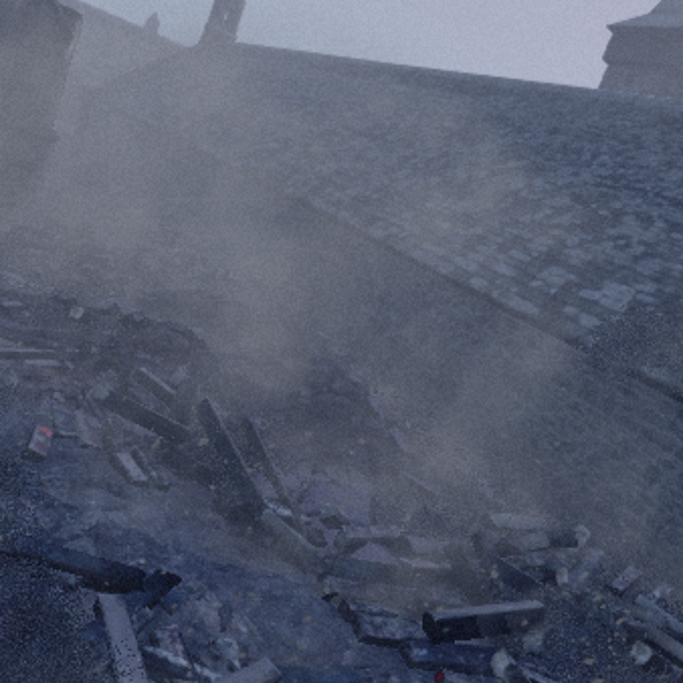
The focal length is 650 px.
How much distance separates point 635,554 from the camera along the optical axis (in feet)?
32.9

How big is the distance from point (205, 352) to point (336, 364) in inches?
108

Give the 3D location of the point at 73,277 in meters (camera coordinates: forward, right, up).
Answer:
(12.84, -5.26, 1.31)

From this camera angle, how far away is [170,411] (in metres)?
8.86

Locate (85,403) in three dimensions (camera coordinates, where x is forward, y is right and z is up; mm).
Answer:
(8806, -3390, -776)

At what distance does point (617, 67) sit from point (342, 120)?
1636cm

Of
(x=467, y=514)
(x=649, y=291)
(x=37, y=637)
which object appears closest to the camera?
(x=37, y=637)

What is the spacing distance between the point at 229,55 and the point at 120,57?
1799cm

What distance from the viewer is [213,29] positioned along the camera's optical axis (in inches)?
1628

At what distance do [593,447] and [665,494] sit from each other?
136 centimetres

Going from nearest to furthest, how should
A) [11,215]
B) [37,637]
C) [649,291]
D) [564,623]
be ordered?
1. [37,637]
2. [564,623]
3. [649,291]
4. [11,215]

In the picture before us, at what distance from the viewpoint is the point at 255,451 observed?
8649mm

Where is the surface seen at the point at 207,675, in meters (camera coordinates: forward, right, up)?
(5.34, -1.04, -2.59)

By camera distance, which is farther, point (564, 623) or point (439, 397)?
point (439, 397)

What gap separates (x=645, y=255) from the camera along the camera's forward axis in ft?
40.8

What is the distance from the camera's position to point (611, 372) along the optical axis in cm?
1043

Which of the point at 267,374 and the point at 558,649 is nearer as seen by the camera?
the point at 558,649

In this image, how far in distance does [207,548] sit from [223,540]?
277 mm

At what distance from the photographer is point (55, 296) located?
1083 cm

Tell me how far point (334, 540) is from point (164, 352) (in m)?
4.28

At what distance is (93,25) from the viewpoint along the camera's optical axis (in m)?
50.5

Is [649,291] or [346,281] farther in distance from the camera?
[346,281]

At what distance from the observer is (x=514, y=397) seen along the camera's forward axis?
12.4 metres
